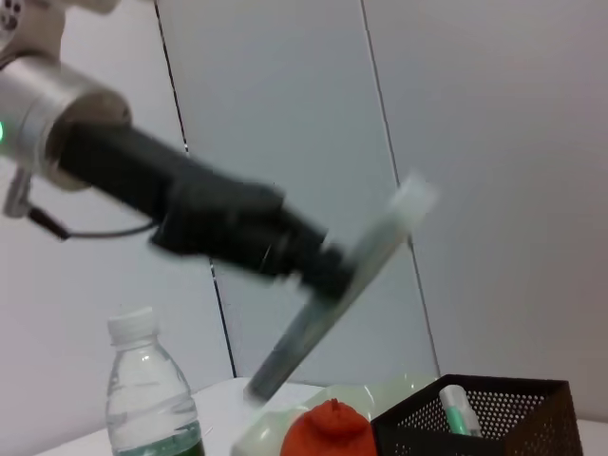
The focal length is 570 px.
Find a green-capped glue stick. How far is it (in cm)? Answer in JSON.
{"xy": [462, 410], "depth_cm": 31.6}
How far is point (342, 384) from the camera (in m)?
0.73
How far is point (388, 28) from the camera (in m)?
0.59
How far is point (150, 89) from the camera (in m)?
0.88
